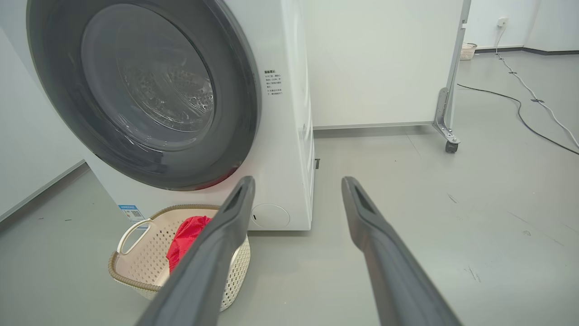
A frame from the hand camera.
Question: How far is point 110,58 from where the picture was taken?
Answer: 44.0 cm

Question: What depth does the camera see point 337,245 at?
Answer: 60.3 cm

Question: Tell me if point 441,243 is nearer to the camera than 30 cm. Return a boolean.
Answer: false

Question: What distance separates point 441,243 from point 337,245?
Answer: 26.8 cm

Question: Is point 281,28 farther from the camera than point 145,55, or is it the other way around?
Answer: point 145,55

